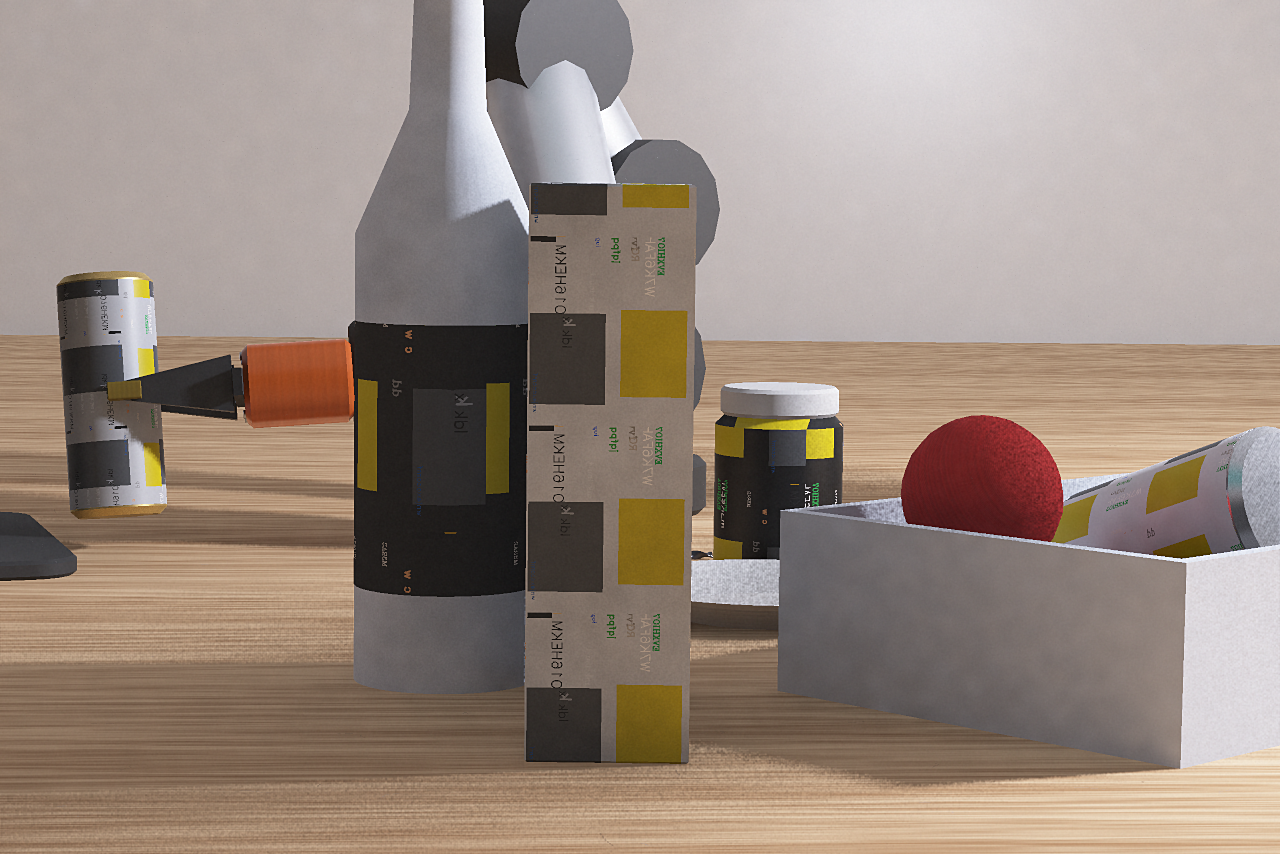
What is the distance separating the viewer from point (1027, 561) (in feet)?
3.439

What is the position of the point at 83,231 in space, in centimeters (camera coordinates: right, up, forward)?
(-71.4, 25.1, 356.2)

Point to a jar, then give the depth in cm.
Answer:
(772, 462), 143.6 cm

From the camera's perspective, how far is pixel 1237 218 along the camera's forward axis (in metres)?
3.672

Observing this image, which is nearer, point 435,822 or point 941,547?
point 435,822

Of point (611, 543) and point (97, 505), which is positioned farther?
point (97, 505)

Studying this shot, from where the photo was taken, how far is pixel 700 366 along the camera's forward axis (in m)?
1.563

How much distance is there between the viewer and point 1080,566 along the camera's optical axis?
1030mm

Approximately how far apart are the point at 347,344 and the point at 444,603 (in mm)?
425

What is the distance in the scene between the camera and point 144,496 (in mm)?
1522

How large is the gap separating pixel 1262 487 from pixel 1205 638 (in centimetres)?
16.7

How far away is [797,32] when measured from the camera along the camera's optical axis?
360.7 cm

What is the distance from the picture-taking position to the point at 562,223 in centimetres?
98.2

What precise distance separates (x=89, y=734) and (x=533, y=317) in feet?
0.769

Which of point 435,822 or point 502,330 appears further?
point 502,330

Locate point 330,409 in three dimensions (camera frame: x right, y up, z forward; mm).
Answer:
(-170, 10, 1521)

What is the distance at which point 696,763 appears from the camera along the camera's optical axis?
1002 mm

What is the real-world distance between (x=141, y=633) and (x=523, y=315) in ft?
0.869
